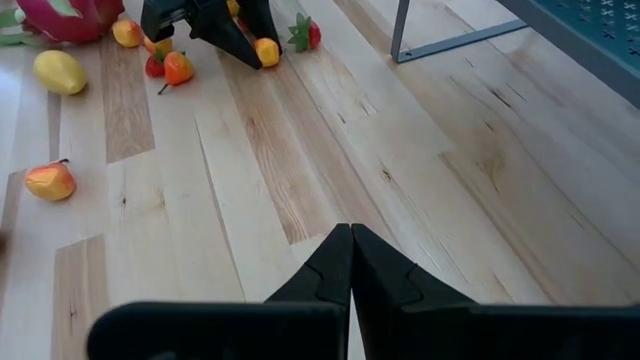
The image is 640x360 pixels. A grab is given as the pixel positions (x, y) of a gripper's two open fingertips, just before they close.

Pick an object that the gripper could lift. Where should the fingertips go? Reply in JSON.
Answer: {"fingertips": [[30, 210], [85, 165]]}

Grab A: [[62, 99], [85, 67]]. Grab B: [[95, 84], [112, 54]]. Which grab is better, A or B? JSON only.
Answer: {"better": "A", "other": "misses"}

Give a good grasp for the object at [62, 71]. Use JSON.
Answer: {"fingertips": [[40, 97], [95, 69]]}

